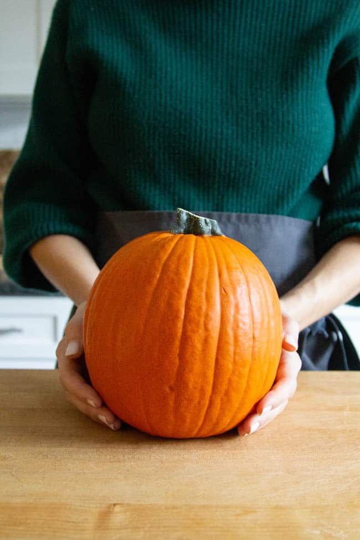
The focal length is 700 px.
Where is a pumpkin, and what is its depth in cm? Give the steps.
Location: (183, 331)
Edges: (171, 436), (195, 215)
Apparent span = sqrt((195 - 171)**2 + (436 - 215)**2) = 222 px
True span ~ 21.2 cm
Distance = focal length * true span / apparent span = 700 * 21.2 / 222 = 66.8 cm
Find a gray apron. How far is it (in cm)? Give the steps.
Location: (271, 251)
Edges: (98, 213), (358, 357)
Apparent span = sqrt((358 - 98)**2 + (357 - 213)**2) = 297 px
True span ~ 43.5 cm
Distance = focal length * true span / apparent span = 700 * 43.5 / 297 = 102.5 cm
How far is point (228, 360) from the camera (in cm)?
66.1
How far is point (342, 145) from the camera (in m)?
1.065
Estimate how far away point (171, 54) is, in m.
1.005
